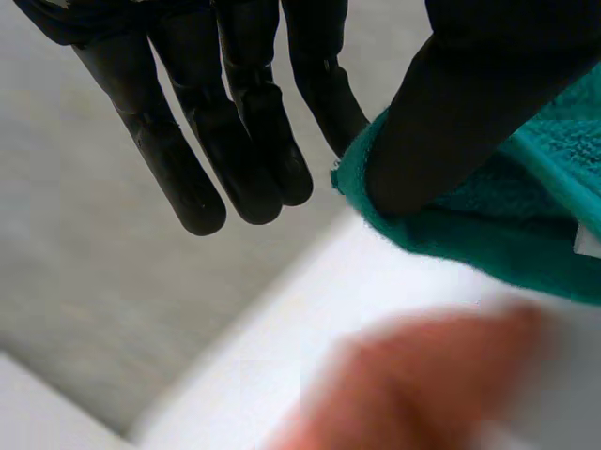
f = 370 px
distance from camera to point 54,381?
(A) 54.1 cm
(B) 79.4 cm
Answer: A
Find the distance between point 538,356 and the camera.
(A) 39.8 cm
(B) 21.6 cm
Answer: B
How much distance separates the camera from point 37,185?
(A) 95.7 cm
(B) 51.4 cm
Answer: B
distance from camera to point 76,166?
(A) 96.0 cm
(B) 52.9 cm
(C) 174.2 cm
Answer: B
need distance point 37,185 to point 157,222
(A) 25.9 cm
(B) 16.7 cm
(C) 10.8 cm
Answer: B
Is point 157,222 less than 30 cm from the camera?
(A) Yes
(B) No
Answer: B
